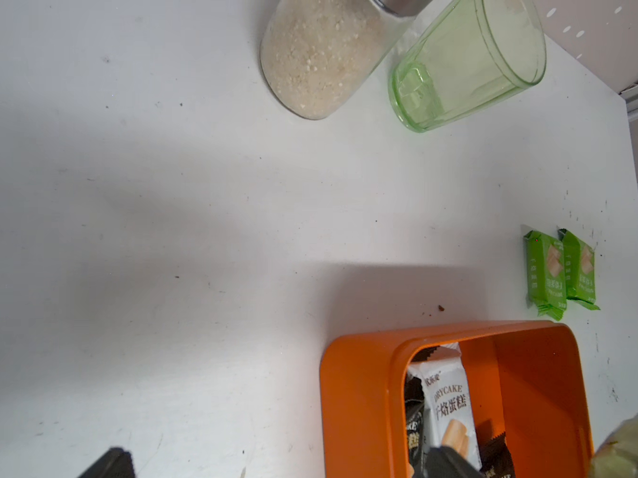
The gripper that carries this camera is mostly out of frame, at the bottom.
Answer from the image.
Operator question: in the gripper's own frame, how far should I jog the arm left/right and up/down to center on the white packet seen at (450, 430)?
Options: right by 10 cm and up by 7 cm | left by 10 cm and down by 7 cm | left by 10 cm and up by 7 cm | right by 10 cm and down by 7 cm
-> right by 10 cm and down by 7 cm
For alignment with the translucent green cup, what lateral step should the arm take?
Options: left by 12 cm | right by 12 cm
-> right by 12 cm
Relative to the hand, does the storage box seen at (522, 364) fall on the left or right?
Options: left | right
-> right
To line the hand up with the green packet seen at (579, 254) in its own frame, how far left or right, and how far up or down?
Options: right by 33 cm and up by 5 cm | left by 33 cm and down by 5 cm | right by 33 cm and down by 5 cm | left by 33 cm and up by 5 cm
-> right by 33 cm and down by 5 cm
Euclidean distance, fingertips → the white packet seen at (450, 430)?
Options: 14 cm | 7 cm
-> 14 cm
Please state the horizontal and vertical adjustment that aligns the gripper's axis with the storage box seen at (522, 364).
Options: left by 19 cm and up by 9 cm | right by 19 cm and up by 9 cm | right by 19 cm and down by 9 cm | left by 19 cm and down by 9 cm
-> right by 19 cm and down by 9 cm
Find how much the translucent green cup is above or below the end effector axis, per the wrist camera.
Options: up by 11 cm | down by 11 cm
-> up by 11 cm
